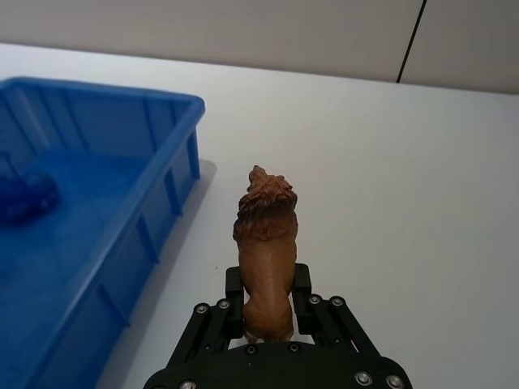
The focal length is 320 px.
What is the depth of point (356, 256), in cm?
24.9
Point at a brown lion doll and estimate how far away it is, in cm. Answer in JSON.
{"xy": [266, 235], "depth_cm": 15.8}
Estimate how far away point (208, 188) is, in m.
0.294
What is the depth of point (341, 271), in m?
0.237
